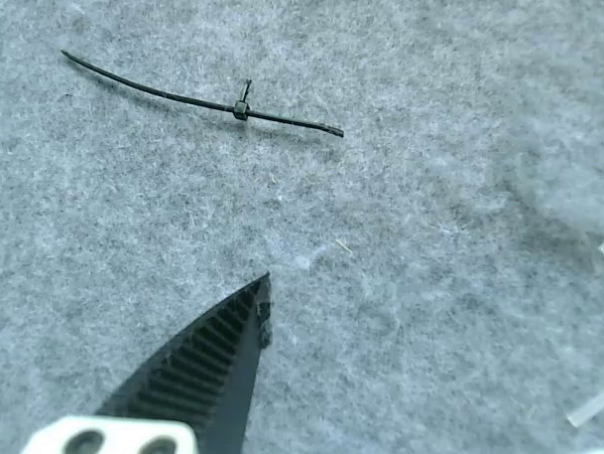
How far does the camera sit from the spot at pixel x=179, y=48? About 160mm
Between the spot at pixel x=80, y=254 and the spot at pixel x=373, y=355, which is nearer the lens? The spot at pixel x=373, y=355
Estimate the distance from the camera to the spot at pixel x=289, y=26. About 153mm
